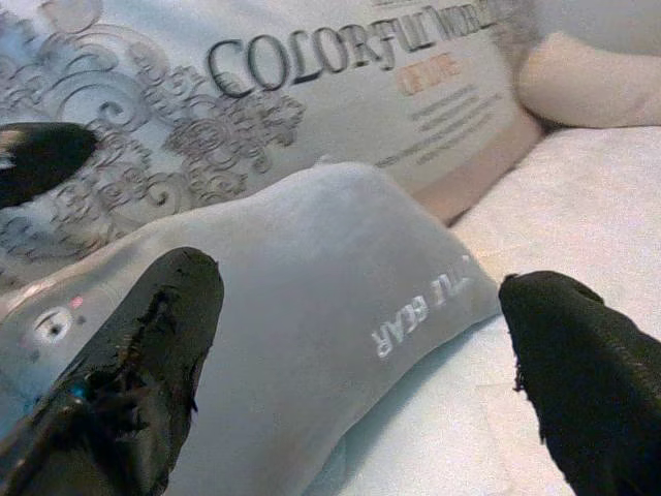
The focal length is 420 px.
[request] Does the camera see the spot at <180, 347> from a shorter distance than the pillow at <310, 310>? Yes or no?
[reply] yes
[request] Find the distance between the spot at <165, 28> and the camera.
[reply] 39.7 cm
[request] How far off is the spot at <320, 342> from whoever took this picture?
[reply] 29.3 cm
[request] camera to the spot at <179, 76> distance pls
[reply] 39.5 cm
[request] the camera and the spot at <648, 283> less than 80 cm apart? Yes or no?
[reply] yes
